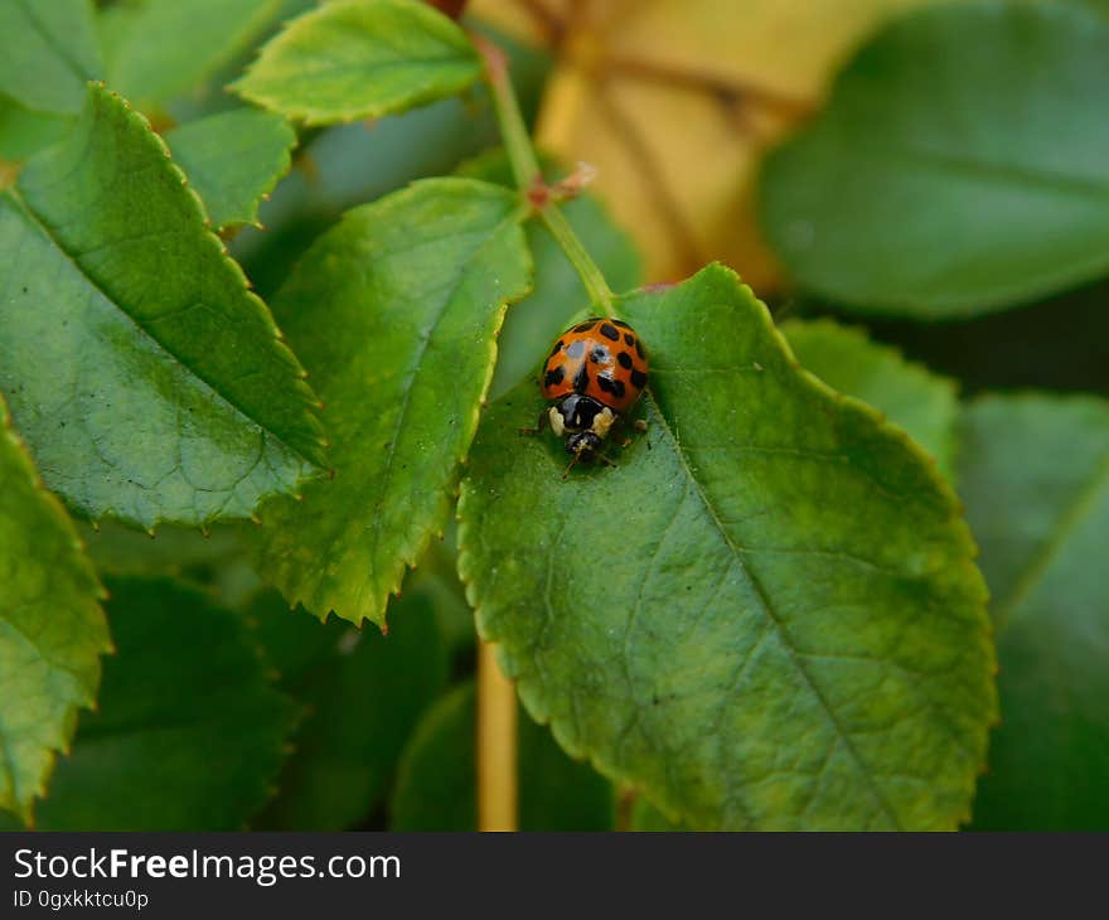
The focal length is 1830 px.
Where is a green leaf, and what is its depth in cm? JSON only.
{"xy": [739, 587], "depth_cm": 9.0}
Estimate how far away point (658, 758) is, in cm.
8.9
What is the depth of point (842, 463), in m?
0.090
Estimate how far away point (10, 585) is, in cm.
8.5
